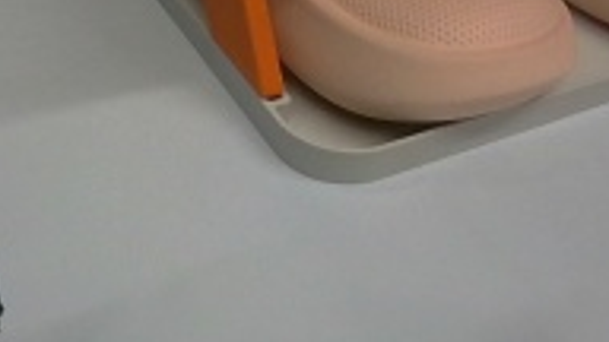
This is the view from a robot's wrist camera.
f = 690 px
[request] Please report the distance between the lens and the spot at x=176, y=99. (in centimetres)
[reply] 21.4 cm.
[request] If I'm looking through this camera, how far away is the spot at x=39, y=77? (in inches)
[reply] 8.5 in.
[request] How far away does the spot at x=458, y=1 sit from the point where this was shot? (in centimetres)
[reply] 19.9 cm.
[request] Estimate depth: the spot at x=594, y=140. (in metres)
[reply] 0.219 m.
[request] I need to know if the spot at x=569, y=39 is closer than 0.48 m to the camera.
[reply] Yes.
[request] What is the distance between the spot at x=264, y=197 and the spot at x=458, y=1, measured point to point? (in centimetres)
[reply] 7.9 cm.
